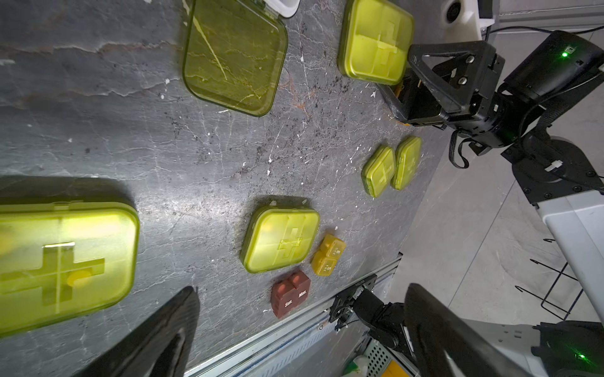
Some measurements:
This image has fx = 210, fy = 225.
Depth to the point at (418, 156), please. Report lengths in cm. 44.2
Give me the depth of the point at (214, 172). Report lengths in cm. 17.7
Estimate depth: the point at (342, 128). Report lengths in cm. 27.0
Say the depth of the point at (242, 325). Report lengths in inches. 10.9
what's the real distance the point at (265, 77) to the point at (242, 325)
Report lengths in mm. 282
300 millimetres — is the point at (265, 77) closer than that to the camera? Yes.
